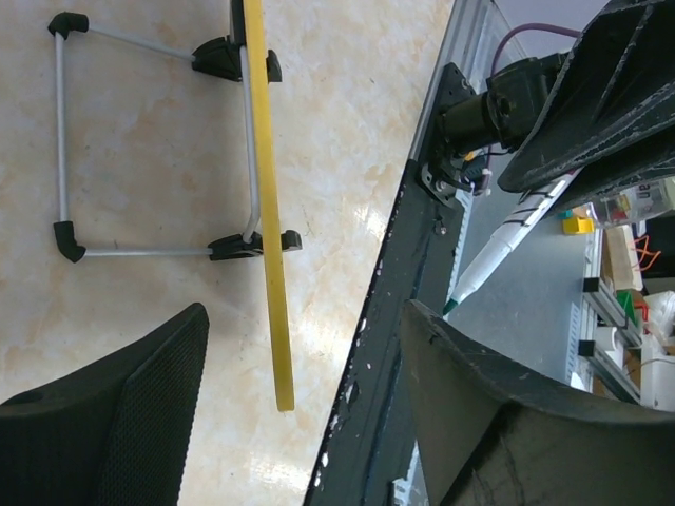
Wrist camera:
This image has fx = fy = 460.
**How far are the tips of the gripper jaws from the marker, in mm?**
approx. 99 millimeters

